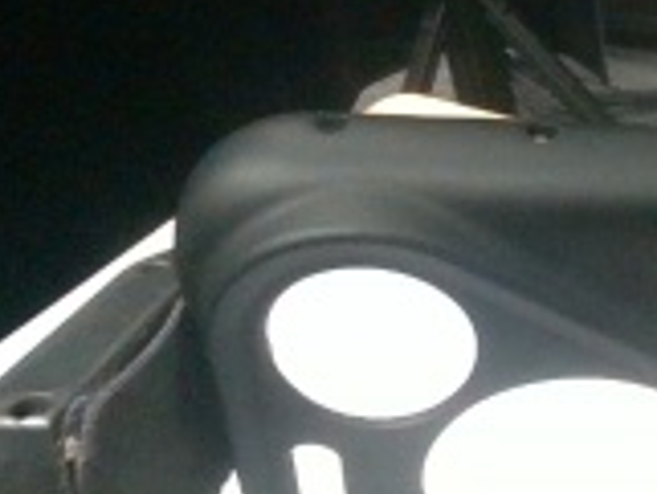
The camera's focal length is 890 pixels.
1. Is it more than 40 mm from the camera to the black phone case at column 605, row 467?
yes
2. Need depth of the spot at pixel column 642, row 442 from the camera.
Depth: 77 mm.
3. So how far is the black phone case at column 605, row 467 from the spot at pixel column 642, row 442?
~4 mm
